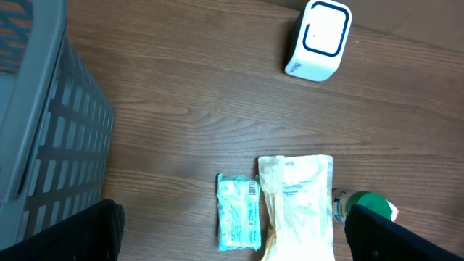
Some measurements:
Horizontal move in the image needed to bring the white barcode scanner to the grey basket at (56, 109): left.
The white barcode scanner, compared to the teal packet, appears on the right side in the image.
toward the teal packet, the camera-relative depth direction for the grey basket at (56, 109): farther
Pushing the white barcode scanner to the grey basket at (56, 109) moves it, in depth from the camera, closer
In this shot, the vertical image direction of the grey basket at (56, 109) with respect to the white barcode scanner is down.
